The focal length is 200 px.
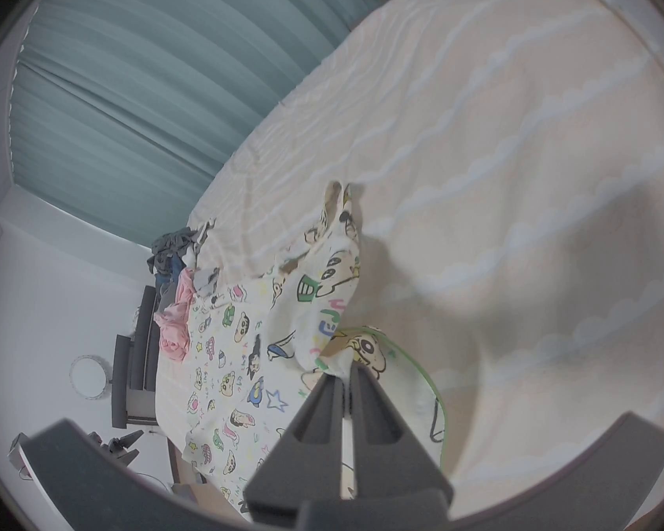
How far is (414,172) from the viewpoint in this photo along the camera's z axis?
190 millimetres

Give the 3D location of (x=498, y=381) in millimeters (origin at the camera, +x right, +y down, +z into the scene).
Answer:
(109, 78, 99)

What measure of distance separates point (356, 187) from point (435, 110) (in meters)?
0.132

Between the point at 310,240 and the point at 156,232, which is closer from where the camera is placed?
the point at 310,240

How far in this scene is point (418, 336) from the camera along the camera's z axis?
0.151 meters

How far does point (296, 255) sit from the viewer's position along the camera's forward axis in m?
0.244

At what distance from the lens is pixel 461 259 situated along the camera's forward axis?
14.2 centimetres

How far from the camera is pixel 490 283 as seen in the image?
12.1 centimetres

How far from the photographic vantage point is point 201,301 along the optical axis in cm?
45.9

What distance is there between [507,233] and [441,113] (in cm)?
14.9

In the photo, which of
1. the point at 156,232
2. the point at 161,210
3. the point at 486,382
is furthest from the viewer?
the point at 156,232

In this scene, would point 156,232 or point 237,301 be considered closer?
point 237,301

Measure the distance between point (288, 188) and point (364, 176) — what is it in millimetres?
188

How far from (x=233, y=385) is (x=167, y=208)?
83.76 inches

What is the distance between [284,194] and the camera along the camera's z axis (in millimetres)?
379

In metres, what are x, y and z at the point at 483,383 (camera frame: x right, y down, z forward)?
(0.102, 0.081, 0.106)

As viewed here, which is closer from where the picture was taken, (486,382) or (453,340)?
(486,382)

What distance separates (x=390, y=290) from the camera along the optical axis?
0.177 metres

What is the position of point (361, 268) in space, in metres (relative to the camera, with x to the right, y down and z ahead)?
(0.030, 0.004, 0.204)

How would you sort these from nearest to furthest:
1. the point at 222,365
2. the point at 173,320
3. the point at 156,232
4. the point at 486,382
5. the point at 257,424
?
the point at 486,382 → the point at 257,424 → the point at 222,365 → the point at 173,320 → the point at 156,232

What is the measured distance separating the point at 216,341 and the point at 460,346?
41.2 cm

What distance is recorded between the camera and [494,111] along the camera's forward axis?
0.117 metres

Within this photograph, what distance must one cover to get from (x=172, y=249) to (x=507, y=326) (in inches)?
40.29
